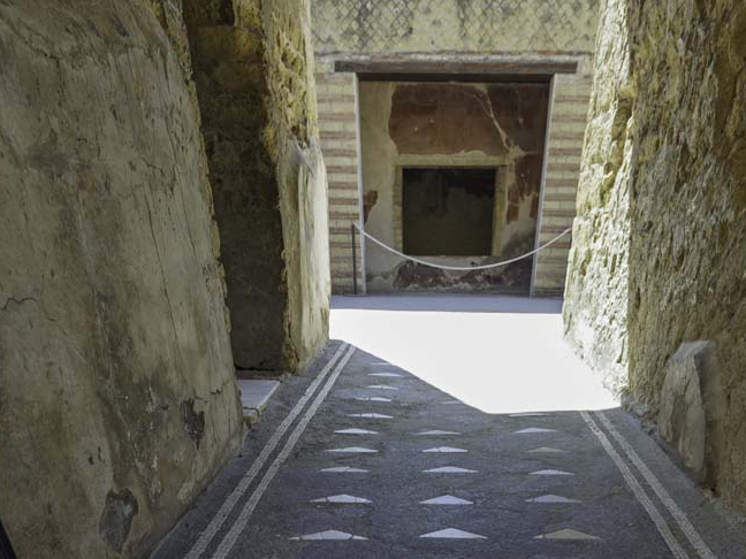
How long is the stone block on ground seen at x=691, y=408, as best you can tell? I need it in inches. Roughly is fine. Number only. 27
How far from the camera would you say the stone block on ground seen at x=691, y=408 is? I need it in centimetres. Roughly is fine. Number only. 385
